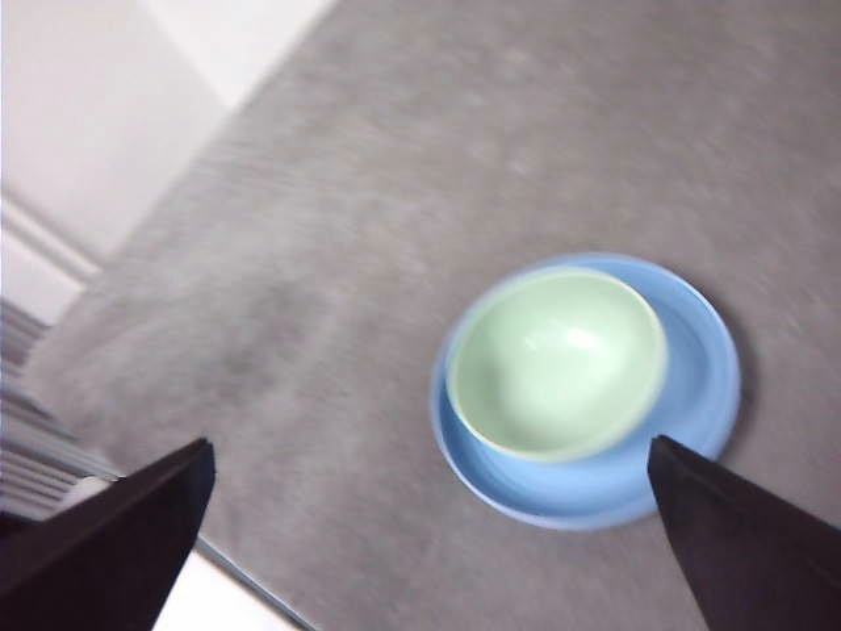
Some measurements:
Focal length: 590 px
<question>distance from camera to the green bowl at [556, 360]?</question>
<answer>Around 42.9 cm.</answer>
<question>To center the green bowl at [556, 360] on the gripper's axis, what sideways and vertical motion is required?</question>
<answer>Right: 9.1 cm / down: 11.5 cm.</answer>
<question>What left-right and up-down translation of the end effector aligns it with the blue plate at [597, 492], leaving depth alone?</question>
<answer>Right: 10.3 cm / down: 16.5 cm.</answer>
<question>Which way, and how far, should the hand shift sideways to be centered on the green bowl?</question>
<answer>Right: 9.1 cm.</answer>
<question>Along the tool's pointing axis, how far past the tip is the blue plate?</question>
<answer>Around 20.0 cm.</answer>
